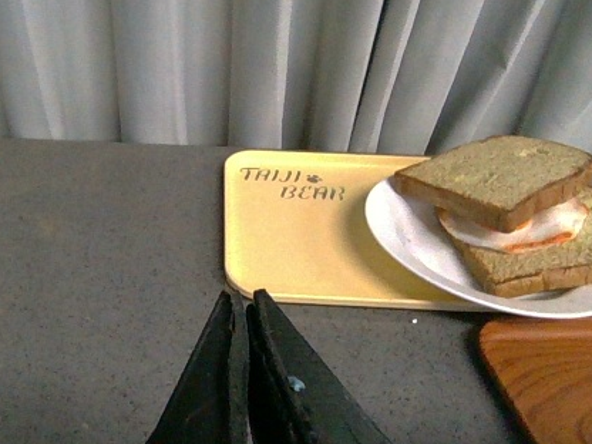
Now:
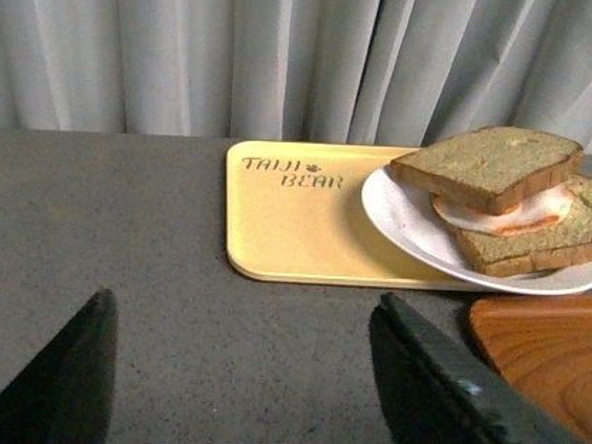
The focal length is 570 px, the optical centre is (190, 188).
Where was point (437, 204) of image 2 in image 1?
[444, 218]
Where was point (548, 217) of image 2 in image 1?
[561, 233]
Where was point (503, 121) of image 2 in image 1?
[510, 129]
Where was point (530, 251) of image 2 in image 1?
[541, 269]
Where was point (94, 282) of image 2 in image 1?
[86, 304]
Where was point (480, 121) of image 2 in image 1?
[486, 129]
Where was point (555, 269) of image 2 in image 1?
[569, 289]
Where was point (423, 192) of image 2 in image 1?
[429, 206]
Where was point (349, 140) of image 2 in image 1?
[351, 148]
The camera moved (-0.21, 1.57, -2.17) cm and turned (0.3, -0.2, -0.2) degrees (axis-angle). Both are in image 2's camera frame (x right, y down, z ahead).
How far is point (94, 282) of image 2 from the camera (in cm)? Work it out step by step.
In image 1: (86, 304)
Lens distortion: small
With the camera's turn undone = (86, 304) rotated by (-0.3, 0.2, 0.2) degrees = (88, 307)
Disparity in y = 307 - 282 = 25 px
Pixels from centre = 307 - 188 = 119 px
Depth = (focal length * move down - pixels from centre * move ahead) / disparity = (570 * 1.57 - 119 * (-2.17)) / 25 = (894.9 - (-258.23)) / 25 = 1153.13 / 25 = 46.1 cm
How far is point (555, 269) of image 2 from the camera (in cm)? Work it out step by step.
In image 1: (569, 289)
Lens distortion: small
With the camera's turn undone = (569, 289) rotated by (-0.3, 0.2, 0.2) degrees = (572, 294)
Disparity in y = 294 - 269 = 25 px
Pixels from centre = 294 - 188 = 106 px
Depth = (focal length * move down - pixels from centre * move ahead) / disparity = (570 * 1.57 - 106 * (-2.17)) / 25 = (894.9 - (-230.02)) / 25 = 1124.92 / 25 = 45.0 cm
